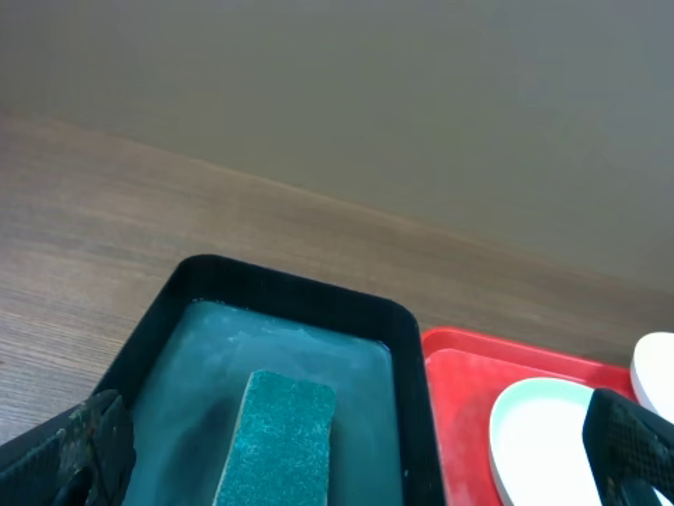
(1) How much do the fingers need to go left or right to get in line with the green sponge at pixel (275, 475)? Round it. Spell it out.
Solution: left by four centimetres
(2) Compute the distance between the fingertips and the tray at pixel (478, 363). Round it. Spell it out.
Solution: thirty-two centimetres
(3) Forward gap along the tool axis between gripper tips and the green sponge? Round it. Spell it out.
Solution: eight centimetres
